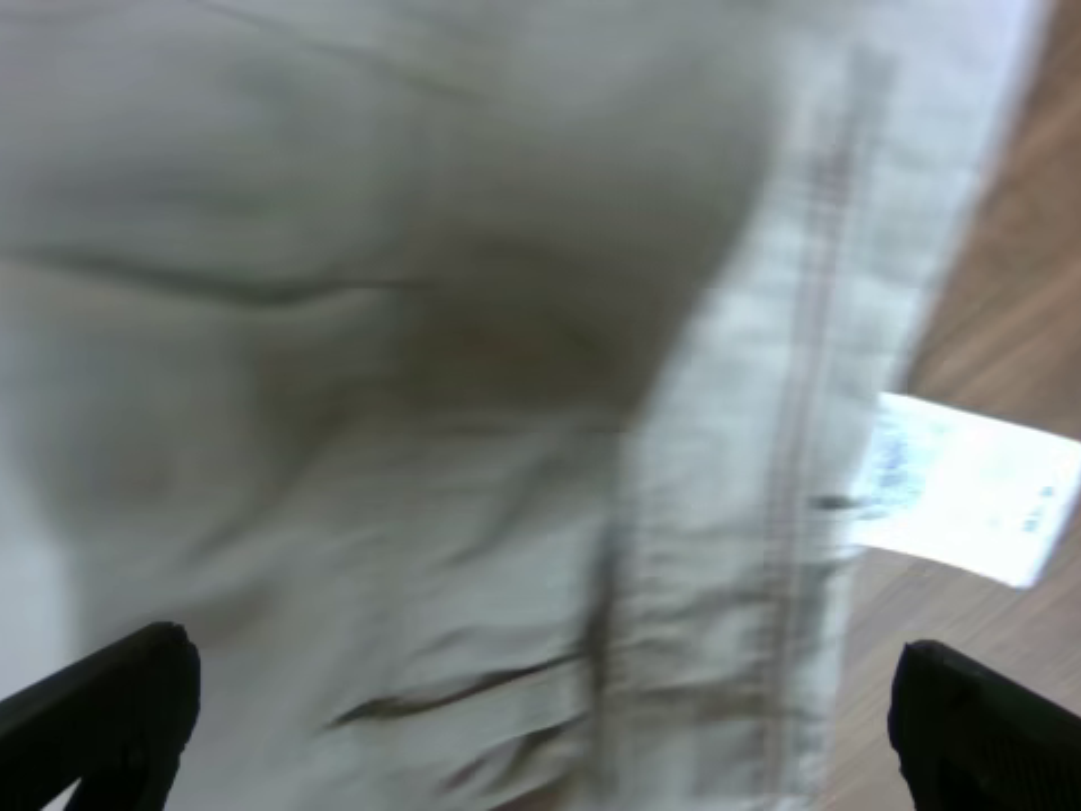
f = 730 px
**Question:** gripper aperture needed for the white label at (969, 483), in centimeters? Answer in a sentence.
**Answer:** It's about 4.2 cm across.

